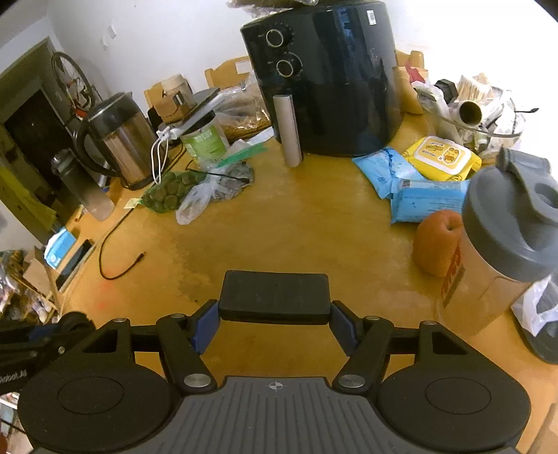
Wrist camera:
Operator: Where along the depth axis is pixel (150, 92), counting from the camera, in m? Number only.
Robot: 1.23
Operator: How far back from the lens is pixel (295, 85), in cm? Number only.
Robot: 39
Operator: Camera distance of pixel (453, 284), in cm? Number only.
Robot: 19
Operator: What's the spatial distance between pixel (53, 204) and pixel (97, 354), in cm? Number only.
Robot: 415
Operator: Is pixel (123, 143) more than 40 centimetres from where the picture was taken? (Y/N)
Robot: Y
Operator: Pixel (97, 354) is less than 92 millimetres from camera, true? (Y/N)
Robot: Y
